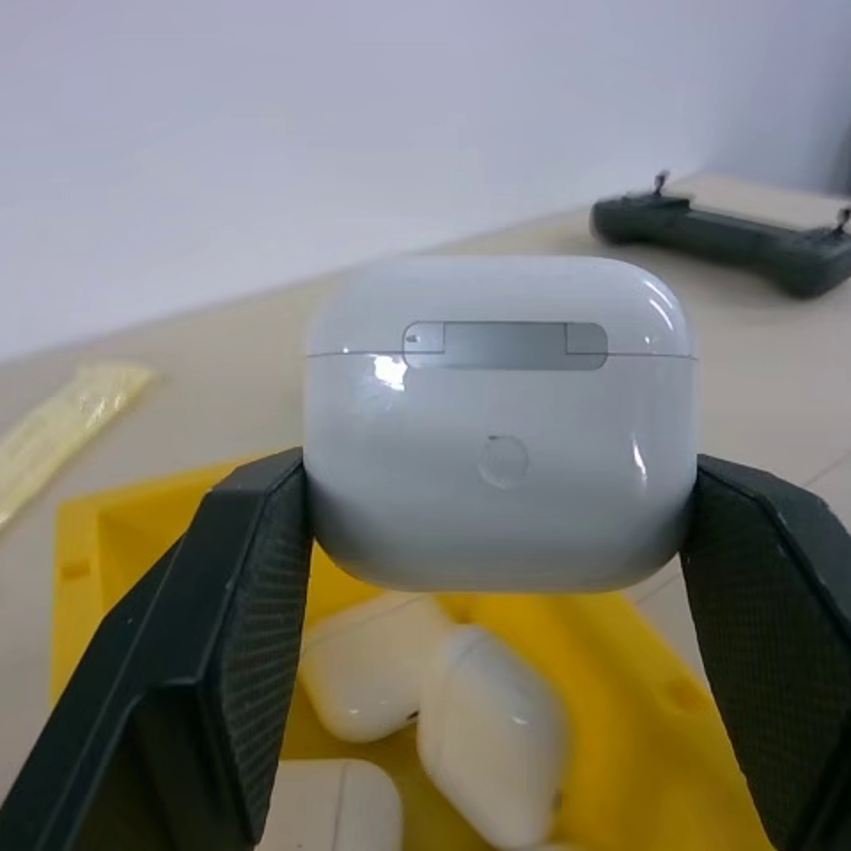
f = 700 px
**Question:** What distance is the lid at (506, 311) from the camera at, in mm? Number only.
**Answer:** 89

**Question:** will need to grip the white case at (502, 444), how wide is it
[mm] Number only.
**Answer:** 50

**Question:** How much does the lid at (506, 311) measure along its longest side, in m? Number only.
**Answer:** 0.048

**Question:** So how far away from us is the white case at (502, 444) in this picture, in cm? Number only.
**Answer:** 8.7

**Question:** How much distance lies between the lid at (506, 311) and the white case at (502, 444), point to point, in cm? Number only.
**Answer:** 1.7

